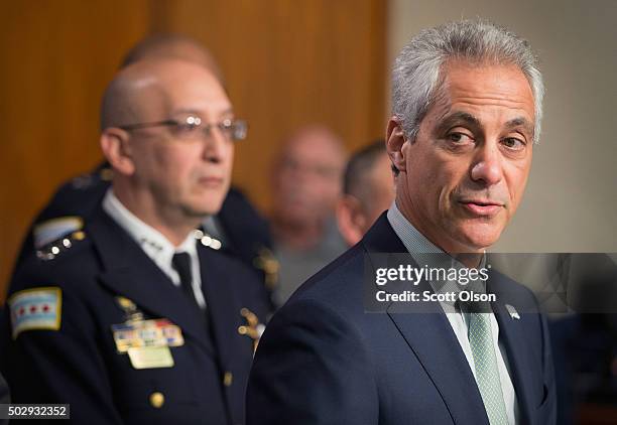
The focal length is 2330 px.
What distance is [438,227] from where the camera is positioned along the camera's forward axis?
3.20m

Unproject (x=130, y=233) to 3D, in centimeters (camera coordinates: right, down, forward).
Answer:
(-36, 4, 472)

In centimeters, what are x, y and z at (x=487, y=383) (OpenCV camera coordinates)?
(25, 24, 321)

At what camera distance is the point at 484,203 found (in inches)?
123

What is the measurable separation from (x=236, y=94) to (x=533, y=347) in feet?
19.2

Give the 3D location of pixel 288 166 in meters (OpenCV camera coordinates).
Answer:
(-0.08, -0.18, 9.09)

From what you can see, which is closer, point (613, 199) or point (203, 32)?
point (613, 199)

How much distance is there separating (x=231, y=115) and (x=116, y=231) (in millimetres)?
331

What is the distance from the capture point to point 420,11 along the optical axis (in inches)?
149

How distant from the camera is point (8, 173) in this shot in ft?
26.6

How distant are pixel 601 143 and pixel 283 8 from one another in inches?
225

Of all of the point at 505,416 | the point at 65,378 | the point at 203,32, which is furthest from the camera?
the point at 203,32

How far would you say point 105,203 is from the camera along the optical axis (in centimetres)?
486

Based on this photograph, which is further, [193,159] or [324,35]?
[324,35]

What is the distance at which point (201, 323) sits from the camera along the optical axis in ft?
15.3

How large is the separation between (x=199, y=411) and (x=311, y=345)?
4.61ft

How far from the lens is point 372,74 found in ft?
28.1

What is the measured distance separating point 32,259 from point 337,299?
5.35 feet

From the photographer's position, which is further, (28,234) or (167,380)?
(28,234)

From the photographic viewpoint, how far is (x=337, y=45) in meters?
9.02

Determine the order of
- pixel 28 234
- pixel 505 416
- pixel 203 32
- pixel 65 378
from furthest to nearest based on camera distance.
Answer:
pixel 203 32 > pixel 28 234 > pixel 65 378 > pixel 505 416

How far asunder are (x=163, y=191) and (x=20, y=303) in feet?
1.32

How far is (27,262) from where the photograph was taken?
4.68 meters
